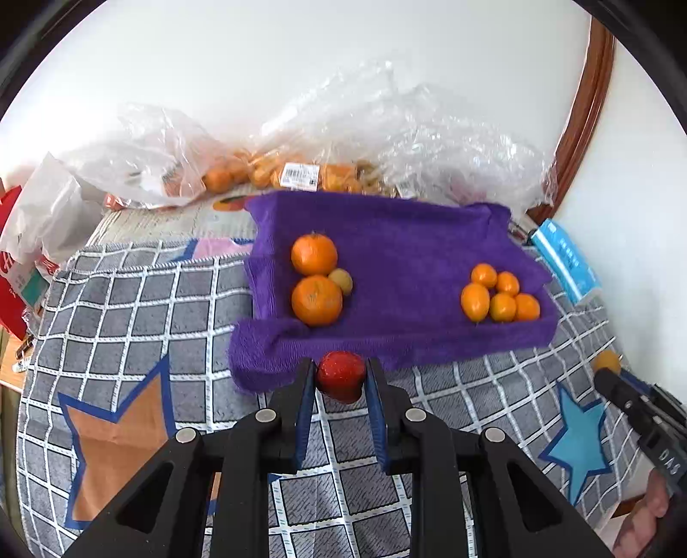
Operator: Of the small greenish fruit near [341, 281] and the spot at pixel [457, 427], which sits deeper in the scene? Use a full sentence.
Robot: Of the small greenish fruit near [341, 281] and the spot at pixel [457, 427], the one with the larger depth is the small greenish fruit near [341, 281].
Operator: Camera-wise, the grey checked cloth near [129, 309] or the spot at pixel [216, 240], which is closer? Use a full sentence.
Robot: Comparing the grey checked cloth near [129, 309] with the spot at pixel [216, 240], the nearer to the camera is the grey checked cloth near [129, 309].
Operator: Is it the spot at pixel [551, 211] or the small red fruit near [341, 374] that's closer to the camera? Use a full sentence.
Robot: Checking the spot at pixel [551, 211] against the small red fruit near [341, 374], the one with less depth is the small red fruit near [341, 374].
